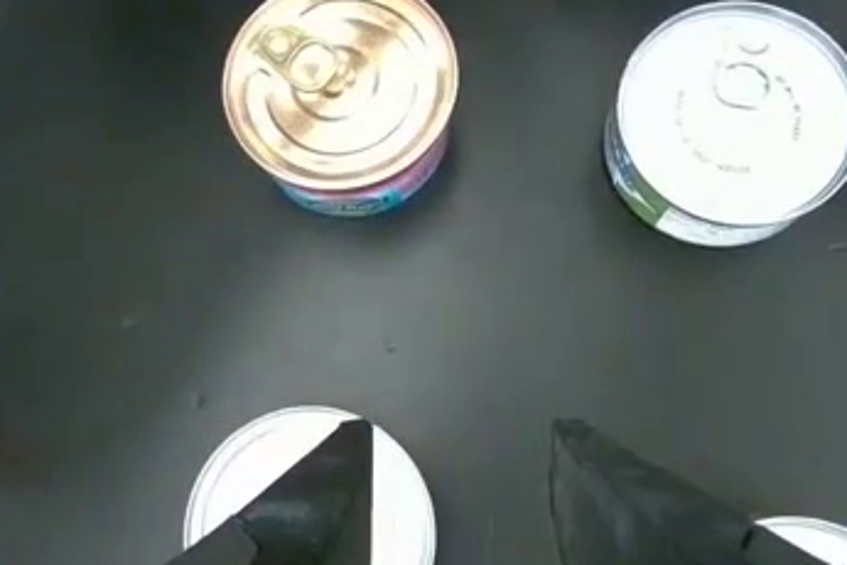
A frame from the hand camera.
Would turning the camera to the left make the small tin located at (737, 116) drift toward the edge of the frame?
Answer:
yes
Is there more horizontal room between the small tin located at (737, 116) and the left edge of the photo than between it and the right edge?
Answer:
yes
